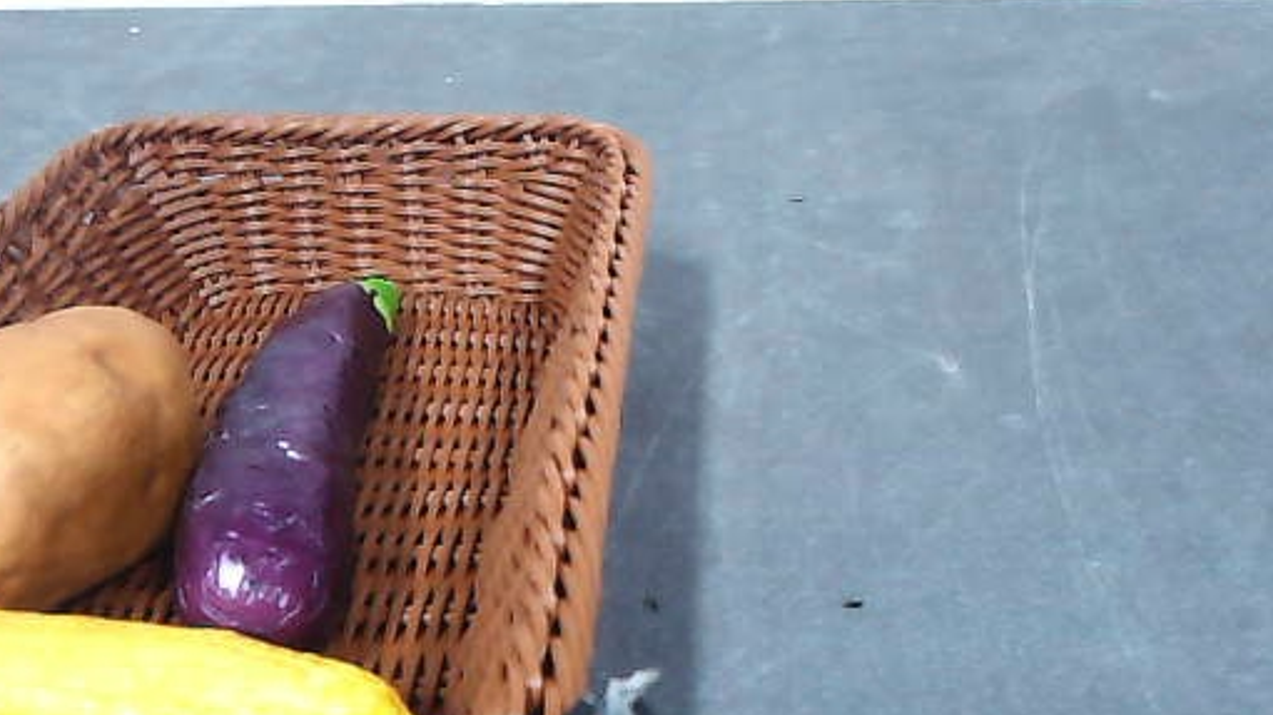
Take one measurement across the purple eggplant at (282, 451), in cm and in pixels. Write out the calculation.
Real size ≈ 3.4 cm
Opposite edges: (210, 438), (357, 465)
Apparent size = √((357 − 210)² + (465 − 438)²) = 149 px
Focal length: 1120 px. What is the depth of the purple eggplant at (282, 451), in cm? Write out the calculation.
Depth = focal length × real size / apparent size = 1120 × 3.4 / 149 = 25.6 cm
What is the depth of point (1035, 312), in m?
0.398
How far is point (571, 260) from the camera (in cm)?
36.0
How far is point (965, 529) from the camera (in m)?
0.314
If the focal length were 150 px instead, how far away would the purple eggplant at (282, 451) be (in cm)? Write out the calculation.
Depth = focal length × real size / apparent size = 150 × 3.4 / 149 = 3.4 cm
